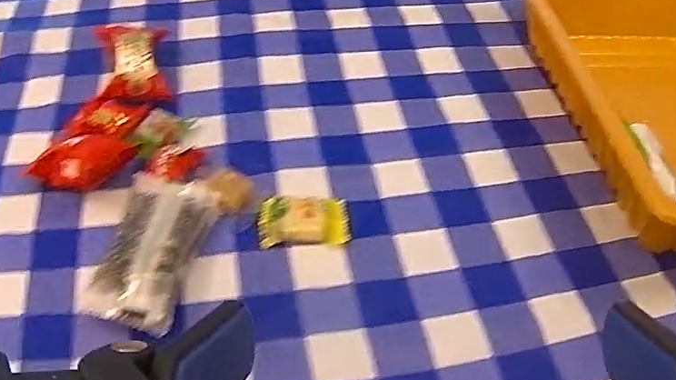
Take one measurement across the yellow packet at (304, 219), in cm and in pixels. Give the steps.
True size ≈ 4.8 cm
Endpoints: (257, 222), (347, 218)
Apparent size = sqrt((347 - 257)^2 + (222 - 218)^2) = 90 px
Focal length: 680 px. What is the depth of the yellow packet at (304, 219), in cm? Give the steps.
Depth = focal length * true size / apparent size = 680 * 4.8 / 90 = 36.3 cm
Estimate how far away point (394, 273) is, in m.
0.340
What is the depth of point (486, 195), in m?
0.389
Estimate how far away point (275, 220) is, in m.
0.343
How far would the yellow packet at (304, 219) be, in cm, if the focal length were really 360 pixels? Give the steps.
Depth = focal length * true size / apparent size = 360 * 4.8 / 90 = 19.2 cm
